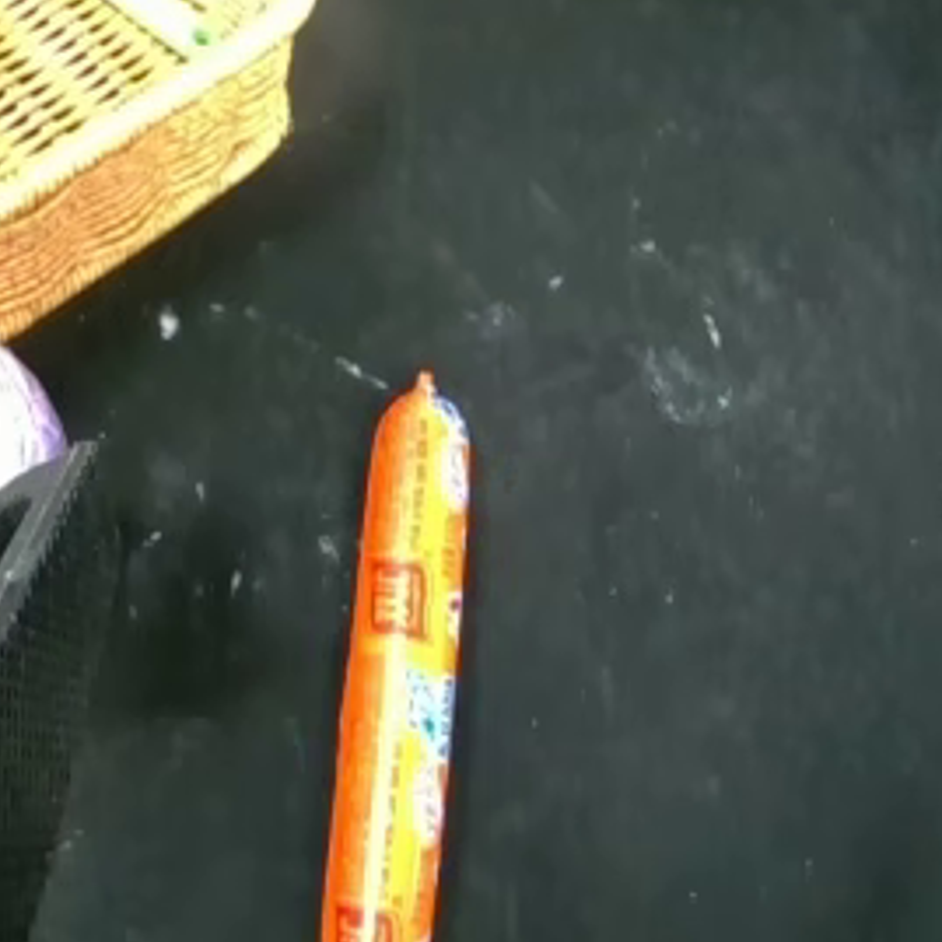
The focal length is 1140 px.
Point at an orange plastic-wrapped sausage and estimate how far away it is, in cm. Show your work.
Location: (397, 719)
Edges: (345, 702), (450, 712)
Span in pixels = √((450 - 345)² + (712 - 702)²) = 105 px
Real span ≈ 2.8 cm
Distance from the camera = focal length × real span / span in pixels = 1140 × 2.8 / 105 = 30.4 cm
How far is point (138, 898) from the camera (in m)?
0.293
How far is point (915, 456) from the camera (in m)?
0.386
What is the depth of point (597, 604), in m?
0.345
